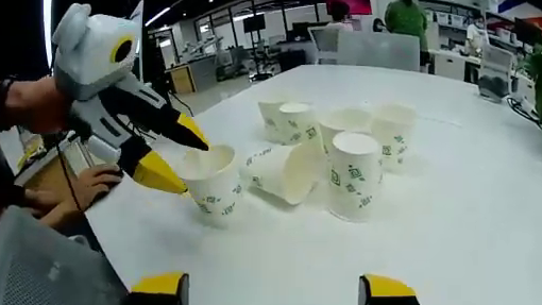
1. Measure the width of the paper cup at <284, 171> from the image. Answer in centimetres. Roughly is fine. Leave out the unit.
6
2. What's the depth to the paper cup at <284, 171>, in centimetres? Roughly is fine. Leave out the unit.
25
